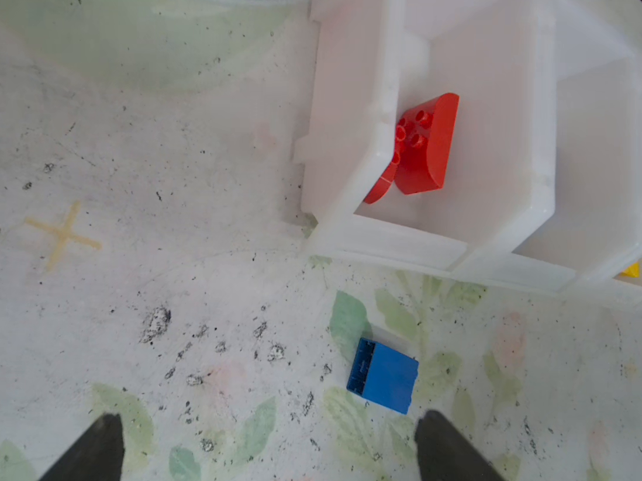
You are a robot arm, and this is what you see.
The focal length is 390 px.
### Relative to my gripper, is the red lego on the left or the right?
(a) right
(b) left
a

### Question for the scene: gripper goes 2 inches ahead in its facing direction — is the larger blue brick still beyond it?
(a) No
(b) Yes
b

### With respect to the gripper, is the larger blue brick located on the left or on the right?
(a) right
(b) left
a

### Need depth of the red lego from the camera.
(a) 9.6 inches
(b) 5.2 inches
a

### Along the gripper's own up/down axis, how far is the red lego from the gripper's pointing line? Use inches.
0.6 inches up.

